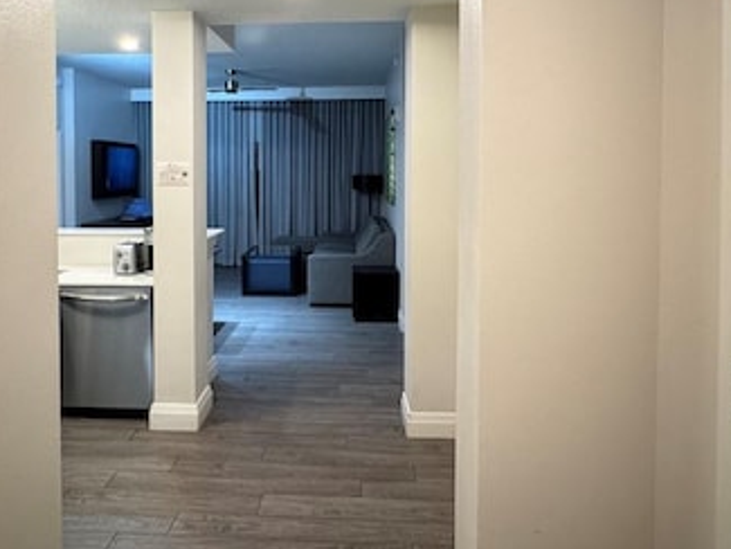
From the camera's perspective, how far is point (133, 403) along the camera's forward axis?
3624mm

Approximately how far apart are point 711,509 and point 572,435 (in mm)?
299

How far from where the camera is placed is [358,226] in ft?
29.8

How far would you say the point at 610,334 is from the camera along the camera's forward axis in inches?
60.2

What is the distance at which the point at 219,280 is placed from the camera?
798cm

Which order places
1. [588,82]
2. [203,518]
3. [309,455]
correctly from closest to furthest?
[588,82], [203,518], [309,455]

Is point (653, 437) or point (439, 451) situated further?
point (439, 451)

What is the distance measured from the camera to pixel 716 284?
131 centimetres

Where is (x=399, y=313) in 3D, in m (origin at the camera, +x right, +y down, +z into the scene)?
(0.29, 0.33, 5.83)

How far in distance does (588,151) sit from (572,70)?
196 mm

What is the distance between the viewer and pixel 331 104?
8643 mm

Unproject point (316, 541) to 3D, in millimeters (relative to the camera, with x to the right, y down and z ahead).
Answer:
(-215, 1033, 2544)

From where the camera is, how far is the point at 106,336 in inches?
140

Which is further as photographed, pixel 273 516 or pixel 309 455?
pixel 309 455

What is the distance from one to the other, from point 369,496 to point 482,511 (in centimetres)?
139

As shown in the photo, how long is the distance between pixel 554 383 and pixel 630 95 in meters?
0.71

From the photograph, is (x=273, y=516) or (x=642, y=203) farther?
(x=273, y=516)

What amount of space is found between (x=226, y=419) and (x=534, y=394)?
8.21 ft

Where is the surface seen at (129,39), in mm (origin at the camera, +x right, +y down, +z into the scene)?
(-1664, -1654, 3869)

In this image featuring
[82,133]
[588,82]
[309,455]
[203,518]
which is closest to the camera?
[588,82]

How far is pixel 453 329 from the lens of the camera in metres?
3.51

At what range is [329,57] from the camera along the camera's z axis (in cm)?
587

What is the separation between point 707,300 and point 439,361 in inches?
89.1
